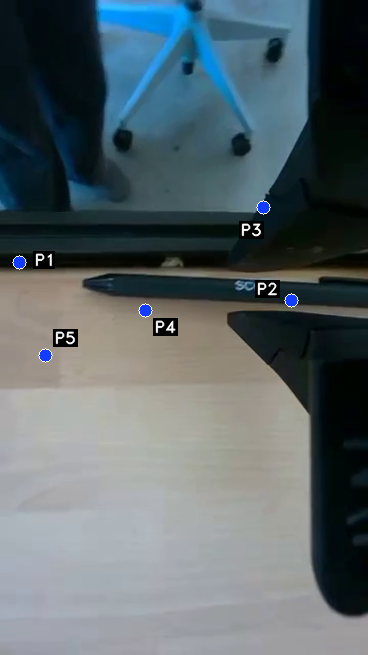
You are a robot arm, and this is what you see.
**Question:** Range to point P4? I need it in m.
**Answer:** 0.144 m

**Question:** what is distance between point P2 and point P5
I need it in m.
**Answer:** 0.106 m

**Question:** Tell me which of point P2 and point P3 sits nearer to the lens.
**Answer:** point P3

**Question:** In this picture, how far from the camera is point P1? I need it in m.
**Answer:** 0.143 m

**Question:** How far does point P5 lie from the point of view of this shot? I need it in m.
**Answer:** 0.137 m

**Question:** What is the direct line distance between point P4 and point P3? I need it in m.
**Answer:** 0.079 m

